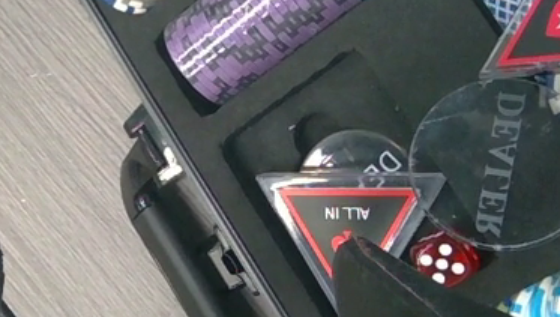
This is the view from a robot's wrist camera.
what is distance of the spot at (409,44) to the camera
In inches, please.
9.4 in.

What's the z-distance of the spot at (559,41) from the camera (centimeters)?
22.1 cm.

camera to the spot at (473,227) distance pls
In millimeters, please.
234 mm.

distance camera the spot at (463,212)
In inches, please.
9.3 in.

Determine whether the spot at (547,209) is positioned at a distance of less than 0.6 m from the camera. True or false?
True.

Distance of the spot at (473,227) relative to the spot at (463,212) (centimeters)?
0.6 cm.

